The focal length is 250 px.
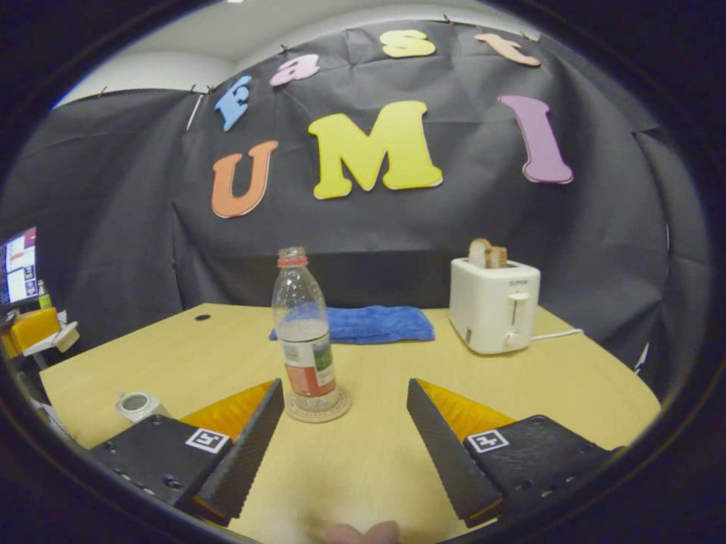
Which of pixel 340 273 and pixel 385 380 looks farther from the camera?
pixel 340 273

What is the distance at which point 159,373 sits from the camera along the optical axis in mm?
321

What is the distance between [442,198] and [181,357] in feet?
2.451

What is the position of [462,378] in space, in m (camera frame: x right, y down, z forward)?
(0.154, 0.175, 0.322)

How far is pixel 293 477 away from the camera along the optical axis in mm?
151

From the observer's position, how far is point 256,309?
0.735 metres

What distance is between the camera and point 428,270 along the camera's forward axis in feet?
2.093

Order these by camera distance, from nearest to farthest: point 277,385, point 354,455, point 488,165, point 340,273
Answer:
point 277,385
point 354,455
point 488,165
point 340,273

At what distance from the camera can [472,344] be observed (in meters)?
0.393

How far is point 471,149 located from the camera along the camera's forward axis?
1.743ft

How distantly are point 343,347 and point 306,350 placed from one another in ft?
0.781

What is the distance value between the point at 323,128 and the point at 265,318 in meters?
0.677

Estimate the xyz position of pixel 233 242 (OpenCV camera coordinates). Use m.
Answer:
(-0.458, -0.132, 0.801)

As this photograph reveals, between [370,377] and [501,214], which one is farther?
[501,214]

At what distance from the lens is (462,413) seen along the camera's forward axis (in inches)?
3.63

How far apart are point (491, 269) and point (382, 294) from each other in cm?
33.5

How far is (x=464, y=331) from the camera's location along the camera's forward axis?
43.9 centimetres

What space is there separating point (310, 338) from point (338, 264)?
1.577ft

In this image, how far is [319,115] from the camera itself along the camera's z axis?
0.659 m

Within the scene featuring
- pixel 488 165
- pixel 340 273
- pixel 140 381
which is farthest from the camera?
pixel 340 273

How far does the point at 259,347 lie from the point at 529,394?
0.501m

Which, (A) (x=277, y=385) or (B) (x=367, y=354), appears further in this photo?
(B) (x=367, y=354)

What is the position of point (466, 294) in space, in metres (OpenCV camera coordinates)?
(0.200, 0.044, 0.446)
